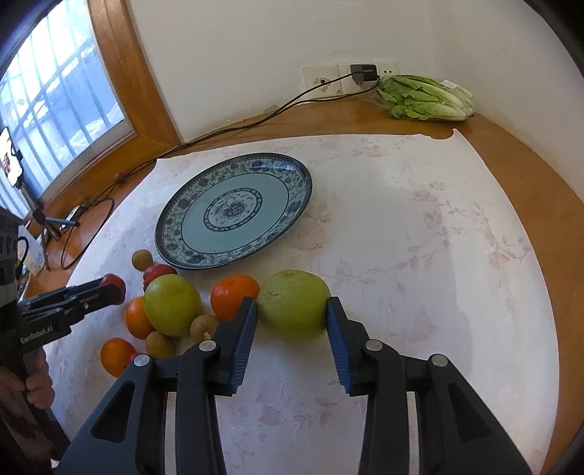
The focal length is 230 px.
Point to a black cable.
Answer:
(226, 128)

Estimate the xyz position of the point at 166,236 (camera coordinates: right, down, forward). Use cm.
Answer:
(-13.5, -1.0, 21.6)

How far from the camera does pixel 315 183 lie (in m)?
0.239

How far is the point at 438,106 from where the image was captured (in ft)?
0.939

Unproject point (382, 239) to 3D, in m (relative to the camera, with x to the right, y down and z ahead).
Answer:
(0.074, -0.005, 0.173)

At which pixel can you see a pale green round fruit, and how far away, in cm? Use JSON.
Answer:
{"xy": [292, 309], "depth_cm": 10.9}

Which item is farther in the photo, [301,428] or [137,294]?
[137,294]

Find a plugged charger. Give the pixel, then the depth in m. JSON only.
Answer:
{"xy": [363, 73], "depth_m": 0.372}

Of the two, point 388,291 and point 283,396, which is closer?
point 283,396

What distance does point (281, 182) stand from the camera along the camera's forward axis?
24.1 cm

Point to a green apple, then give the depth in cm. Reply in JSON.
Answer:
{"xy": [172, 303], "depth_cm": 13.1}

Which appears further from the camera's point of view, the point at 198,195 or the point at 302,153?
the point at 302,153

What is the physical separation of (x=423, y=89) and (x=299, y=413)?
510mm

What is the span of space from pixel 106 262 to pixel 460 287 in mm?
397

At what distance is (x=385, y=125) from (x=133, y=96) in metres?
0.547

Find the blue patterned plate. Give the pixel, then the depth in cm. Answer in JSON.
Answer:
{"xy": [172, 227], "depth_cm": 22.8}

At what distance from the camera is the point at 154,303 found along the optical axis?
0.422ft

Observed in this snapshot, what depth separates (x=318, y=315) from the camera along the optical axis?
11.1 centimetres

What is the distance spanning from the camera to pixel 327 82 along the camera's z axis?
42.9 cm

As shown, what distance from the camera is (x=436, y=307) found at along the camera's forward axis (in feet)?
0.415

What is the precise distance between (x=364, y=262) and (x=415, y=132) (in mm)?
284

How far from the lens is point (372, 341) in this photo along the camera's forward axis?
0.256 ft

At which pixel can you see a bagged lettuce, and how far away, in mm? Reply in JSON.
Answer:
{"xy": [427, 97], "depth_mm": 296}
